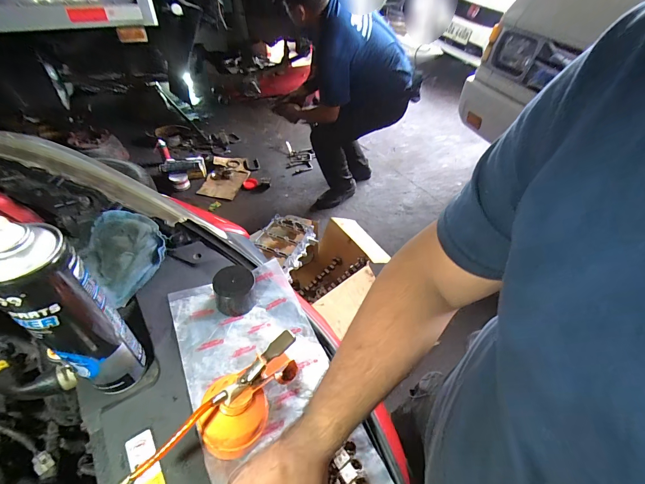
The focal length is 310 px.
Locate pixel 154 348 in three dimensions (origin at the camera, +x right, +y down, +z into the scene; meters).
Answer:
(-0.230, 0.146, 0.428)

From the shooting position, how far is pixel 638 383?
0.452 feet

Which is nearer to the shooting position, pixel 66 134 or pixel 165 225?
pixel 165 225

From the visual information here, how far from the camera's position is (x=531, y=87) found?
5.601 feet

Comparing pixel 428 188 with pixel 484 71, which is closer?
pixel 484 71

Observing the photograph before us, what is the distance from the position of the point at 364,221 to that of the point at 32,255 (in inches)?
73.12

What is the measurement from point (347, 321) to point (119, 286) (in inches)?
34.29

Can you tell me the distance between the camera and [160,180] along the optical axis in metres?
2.117

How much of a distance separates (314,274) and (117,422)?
4.059ft

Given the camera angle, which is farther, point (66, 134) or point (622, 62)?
point (66, 134)

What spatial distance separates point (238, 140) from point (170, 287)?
2.442m

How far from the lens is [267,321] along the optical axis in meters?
0.487

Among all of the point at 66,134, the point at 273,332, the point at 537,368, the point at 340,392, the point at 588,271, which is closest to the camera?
the point at 588,271

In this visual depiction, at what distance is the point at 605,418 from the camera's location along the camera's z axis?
0.152 m

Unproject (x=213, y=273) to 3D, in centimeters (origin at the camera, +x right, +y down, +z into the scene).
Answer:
(-18.6, 5.3, 53.3)

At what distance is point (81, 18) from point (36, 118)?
872mm

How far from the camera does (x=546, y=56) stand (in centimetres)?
162.1

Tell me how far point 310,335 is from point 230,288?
141 millimetres

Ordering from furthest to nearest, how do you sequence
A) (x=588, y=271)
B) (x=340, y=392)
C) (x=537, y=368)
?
(x=340, y=392) > (x=537, y=368) > (x=588, y=271)

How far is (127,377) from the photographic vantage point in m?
0.394

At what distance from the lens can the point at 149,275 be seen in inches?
19.60

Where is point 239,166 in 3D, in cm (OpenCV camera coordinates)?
(-63.4, -58.2, 239.6)

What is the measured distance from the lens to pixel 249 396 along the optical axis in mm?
319
